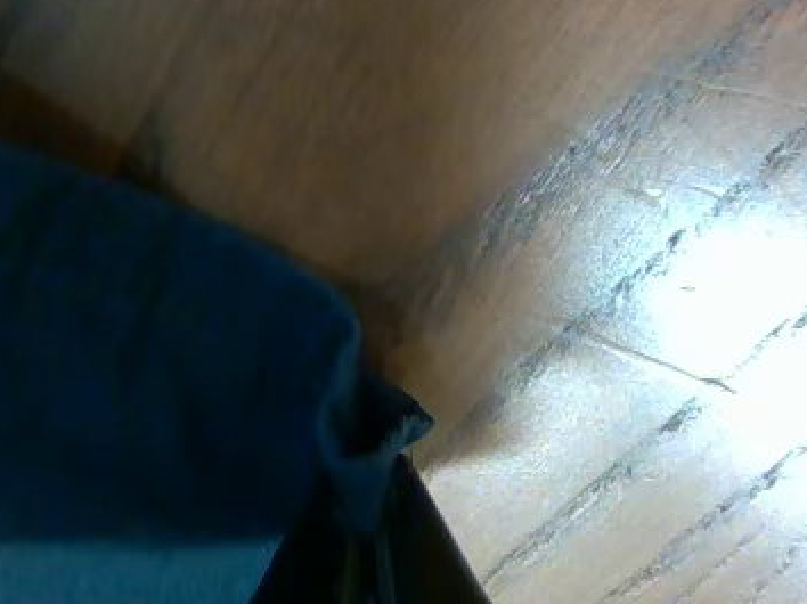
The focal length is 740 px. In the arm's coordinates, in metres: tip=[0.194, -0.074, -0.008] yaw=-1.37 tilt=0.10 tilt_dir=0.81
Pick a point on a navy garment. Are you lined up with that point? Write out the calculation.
Navy garment: pixel (10, 404)
Going straight down, the gripper lands at: (362, 482)
Error right in the image ≈ -0.048 m
Error up in the image ≈ 0.011 m
Image right, in the arm's axes = (cos(yaw), sin(yaw)) = (cos(-1.37), sin(-1.37)) = (0.199, -0.980)
Image up, in the arm's axes = (-sin(yaw), cos(yaw)) = (0.980, 0.199)
Move = error right × image right + error up × image up = -0.048 × (0.199, -0.980) + 0.011 × (0.980, 0.199) = (0.001, 0.049) m
Target = tip + move = (0.194, -0.074) + (0.001, 0.049) = (0.195, -0.025) m
Length of the move = √(0.001² + 0.049²) = 0.049 m
Lined up (within 0.02 m)? 0.049 ≥ 0.02, so no
